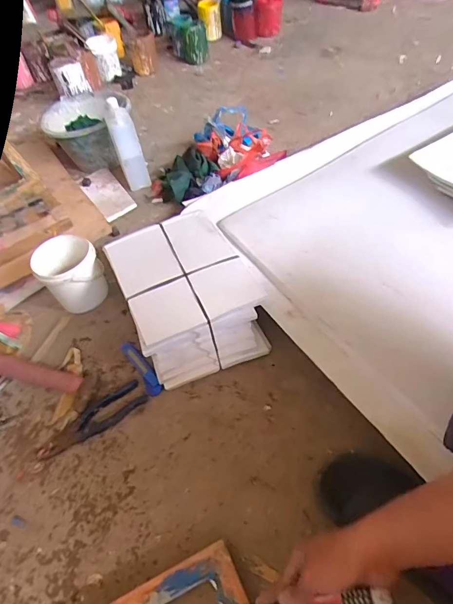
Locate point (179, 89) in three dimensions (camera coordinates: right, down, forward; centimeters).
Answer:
(-16.6, -74.2, 133.7)

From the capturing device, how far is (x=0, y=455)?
0.64 metres

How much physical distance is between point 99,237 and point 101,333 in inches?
10.28

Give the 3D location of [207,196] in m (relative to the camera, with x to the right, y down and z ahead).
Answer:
(-0.047, -0.257, 0.928)

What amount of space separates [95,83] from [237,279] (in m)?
1.06

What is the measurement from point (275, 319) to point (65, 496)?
0.44 m

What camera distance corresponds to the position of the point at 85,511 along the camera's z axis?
574 mm

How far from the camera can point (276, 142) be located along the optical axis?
1243mm

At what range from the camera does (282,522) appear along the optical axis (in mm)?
544

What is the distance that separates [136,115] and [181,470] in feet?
3.49

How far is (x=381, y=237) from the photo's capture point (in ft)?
2.47

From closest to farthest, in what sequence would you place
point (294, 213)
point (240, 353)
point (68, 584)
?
point (68, 584) → point (240, 353) → point (294, 213)

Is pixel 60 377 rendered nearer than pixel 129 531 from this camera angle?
No

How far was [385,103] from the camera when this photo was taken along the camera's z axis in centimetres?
130.3

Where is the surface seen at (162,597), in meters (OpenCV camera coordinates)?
(-0.079, 0.370, 0.479)

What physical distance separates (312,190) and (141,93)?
849 mm

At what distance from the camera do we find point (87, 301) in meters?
0.78

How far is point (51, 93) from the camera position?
1.41 m

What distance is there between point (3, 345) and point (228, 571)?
0.58 meters

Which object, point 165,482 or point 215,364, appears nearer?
point 165,482

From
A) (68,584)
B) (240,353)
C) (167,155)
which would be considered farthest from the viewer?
(167,155)

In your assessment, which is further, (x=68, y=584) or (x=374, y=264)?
(x=374, y=264)

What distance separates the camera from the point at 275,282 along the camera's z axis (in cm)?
72.9
